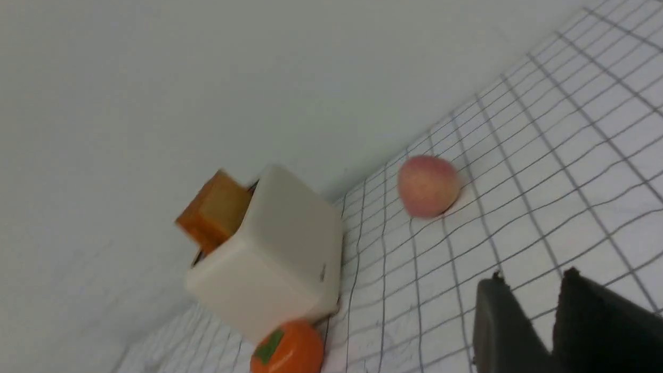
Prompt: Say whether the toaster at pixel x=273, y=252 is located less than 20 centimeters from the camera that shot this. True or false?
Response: false

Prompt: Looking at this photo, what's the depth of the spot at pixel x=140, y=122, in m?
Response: 0.87 meters

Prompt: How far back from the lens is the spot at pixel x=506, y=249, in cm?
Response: 46 centimeters

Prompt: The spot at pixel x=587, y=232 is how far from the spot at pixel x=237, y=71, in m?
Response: 0.58 meters

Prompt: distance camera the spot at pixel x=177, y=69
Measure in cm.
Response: 81 centimeters

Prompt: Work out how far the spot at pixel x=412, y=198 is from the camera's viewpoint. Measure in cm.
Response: 57 centimeters

